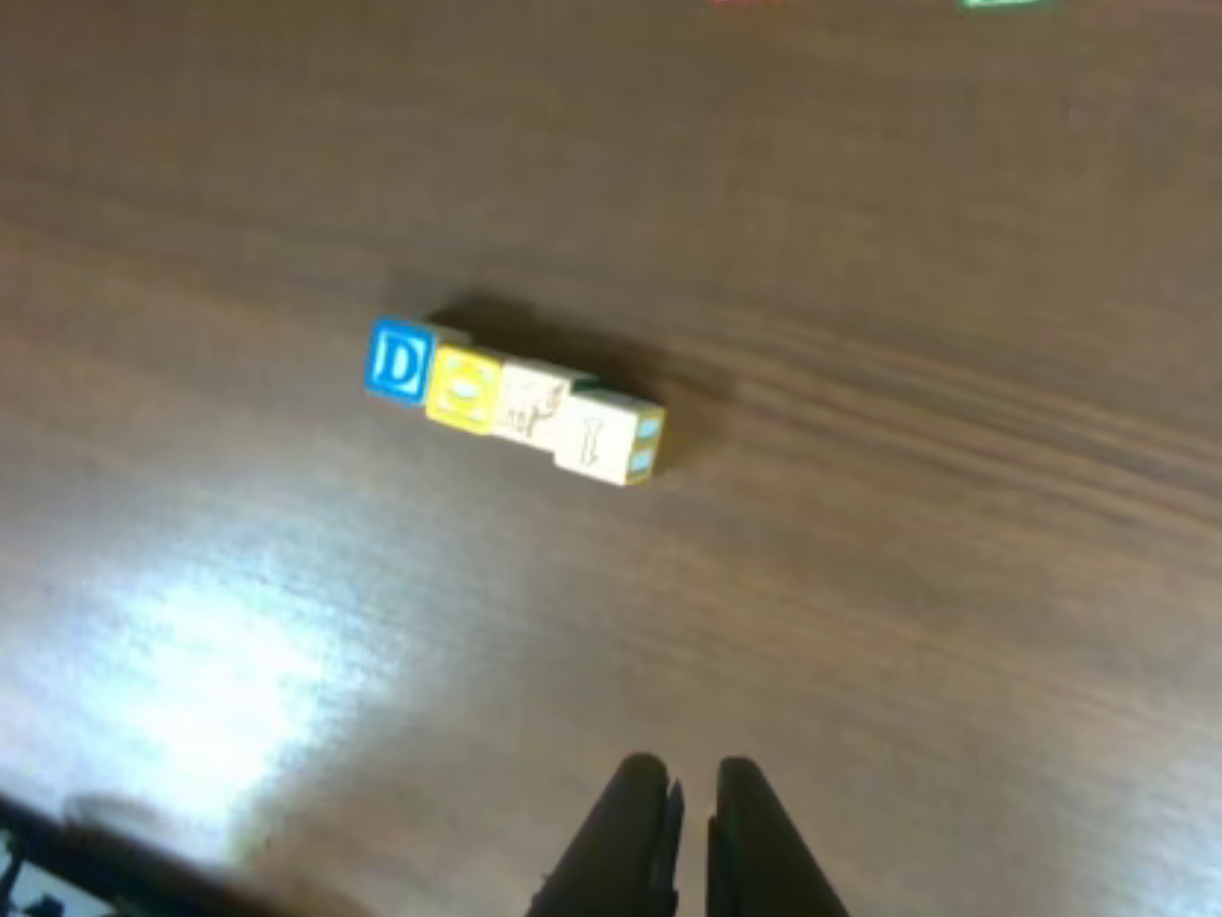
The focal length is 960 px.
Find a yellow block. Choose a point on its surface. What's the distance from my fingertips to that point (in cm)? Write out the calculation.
Where the fingertips would meet: at (682, 802), depth ≈ 9.5 cm
Yellow block: at (468, 368), depth ≈ 38.6 cm
Ahead = object depth - fingertip depth = 38.6 - 9.5 = 29.1 cm
Right of the fingertips ≈ -8.7 cm
Down from the fingertips ≈ -6.9 cm
Total distance = √(ahead² + right² + down²) = √(29.1² + (-8.7)² + (-6.9)²) = 31.1 cm
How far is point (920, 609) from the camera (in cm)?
36.7
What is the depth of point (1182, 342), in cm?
33.1
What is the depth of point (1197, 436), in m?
0.332
